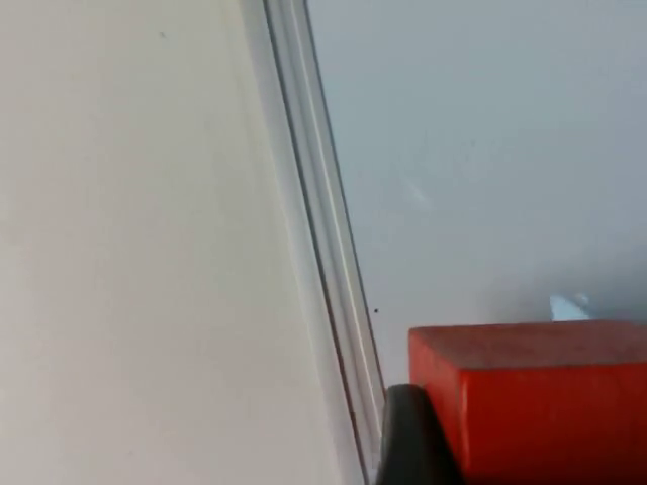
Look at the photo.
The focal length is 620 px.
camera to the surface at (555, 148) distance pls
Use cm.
17.5 cm
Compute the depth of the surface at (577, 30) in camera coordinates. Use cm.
17.4 cm
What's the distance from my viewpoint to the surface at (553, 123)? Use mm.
175 mm
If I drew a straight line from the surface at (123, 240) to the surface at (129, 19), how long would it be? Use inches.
2.4 in
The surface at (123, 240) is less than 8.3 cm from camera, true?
no
